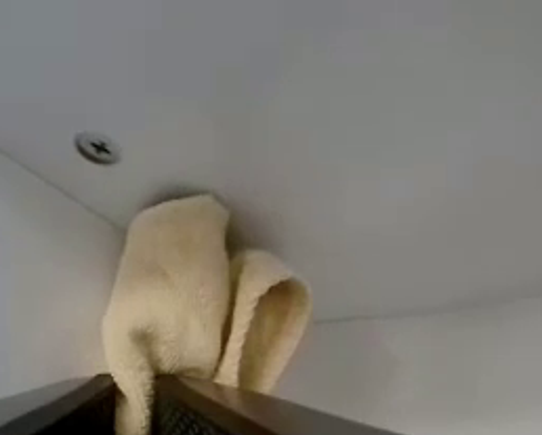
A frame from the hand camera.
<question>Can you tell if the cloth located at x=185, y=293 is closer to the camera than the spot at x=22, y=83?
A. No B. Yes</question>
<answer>A</answer>
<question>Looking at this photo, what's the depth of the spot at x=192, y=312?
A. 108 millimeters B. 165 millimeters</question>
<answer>A</answer>
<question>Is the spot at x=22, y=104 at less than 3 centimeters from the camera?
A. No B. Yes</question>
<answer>A</answer>
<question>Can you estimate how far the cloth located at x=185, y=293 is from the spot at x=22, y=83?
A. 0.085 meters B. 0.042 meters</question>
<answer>A</answer>
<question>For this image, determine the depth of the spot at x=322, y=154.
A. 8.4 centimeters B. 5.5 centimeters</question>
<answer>A</answer>
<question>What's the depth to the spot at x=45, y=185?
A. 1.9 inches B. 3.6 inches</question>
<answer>B</answer>
